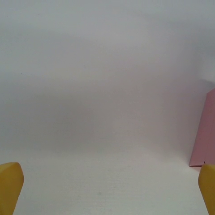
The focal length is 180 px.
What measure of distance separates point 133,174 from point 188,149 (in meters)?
0.105

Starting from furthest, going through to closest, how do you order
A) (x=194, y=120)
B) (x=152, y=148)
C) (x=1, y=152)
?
(x=194, y=120), (x=152, y=148), (x=1, y=152)

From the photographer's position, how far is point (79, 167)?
0.238m

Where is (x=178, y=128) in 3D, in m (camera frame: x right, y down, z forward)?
(0.122, 0.035, 0.296)

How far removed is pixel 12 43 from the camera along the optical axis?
27.2 cm

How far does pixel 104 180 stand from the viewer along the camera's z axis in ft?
0.790

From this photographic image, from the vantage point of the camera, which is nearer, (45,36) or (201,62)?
(45,36)

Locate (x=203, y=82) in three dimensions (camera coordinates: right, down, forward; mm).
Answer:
(192, -50, 343)

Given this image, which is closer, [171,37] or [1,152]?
[1,152]

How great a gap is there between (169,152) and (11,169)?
9.64 inches

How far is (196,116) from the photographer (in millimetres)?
312

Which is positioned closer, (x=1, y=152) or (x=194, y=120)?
(x=1, y=152)

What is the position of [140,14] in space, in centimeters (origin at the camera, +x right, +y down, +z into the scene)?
(6.9, -19.0, 35.8)

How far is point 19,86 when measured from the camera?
0.834 ft

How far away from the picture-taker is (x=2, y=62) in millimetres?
259

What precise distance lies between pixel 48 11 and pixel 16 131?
0.211 metres

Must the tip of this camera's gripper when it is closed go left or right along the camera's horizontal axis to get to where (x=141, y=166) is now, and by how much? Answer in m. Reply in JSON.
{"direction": "right", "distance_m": 0.047}

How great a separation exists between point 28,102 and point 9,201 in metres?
0.186

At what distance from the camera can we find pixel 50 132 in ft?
0.801

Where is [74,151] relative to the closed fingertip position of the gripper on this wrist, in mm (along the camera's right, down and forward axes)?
(-50, 26, 151)

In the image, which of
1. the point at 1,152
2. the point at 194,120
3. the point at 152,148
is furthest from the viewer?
the point at 194,120

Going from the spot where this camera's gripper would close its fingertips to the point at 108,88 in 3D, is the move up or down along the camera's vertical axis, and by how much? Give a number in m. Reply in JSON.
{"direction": "up", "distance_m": 0.066}

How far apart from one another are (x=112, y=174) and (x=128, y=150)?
0.137ft

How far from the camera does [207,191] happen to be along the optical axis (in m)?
0.086

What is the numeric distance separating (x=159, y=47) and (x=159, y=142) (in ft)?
0.614

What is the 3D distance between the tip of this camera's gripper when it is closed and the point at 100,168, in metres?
0.160

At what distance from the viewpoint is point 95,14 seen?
0.329 metres
